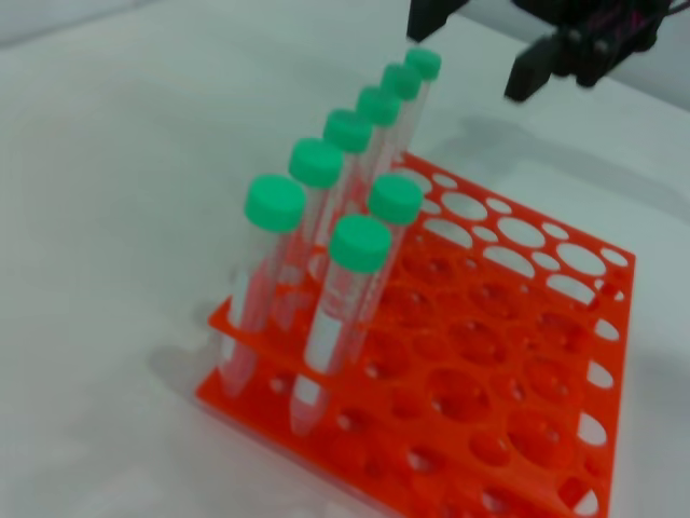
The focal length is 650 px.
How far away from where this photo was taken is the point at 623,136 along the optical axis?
2.259 ft

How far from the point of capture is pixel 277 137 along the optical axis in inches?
19.47

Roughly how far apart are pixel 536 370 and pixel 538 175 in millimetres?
290

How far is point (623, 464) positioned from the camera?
1.103 feet

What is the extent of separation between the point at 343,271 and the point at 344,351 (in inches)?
1.69

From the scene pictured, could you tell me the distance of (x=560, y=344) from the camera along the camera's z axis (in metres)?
0.348

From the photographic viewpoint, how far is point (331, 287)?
0.232 metres

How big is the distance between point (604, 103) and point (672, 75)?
0.472 feet

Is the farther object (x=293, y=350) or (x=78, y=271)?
(x=78, y=271)

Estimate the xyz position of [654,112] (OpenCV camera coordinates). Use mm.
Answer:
(369, -174, 774)

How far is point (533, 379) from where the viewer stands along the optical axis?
315mm

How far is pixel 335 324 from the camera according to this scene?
0.241 metres

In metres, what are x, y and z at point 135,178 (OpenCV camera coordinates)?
(-0.124, -0.051, 0.405)

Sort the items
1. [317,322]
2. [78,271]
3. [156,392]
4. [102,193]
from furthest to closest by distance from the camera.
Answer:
[102,193], [78,271], [156,392], [317,322]

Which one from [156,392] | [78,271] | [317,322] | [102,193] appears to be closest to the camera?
[317,322]

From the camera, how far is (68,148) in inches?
16.16

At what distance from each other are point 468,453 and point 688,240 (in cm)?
39.3

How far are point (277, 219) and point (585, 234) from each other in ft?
0.817

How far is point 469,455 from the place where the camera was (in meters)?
0.246

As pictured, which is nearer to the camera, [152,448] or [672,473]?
[152,448]

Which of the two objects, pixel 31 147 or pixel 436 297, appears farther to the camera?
pixel 31 147

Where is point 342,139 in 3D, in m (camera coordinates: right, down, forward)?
(0.002, -0.053, 0.282)

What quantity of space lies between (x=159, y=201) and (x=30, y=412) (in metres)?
0.161
